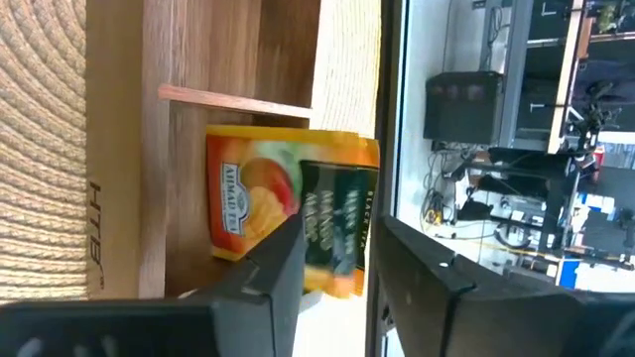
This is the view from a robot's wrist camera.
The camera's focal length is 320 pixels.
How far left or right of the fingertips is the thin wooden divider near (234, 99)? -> left 38 millimeters
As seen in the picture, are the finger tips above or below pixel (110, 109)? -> below
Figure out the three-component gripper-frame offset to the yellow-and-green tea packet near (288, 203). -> left 21 millimeters / up 1 millimeter / forward 20 millimeters
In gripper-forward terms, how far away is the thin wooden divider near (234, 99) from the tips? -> 16 millimeters
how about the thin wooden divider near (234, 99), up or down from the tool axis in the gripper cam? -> up
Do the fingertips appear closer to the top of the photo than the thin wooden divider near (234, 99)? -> no
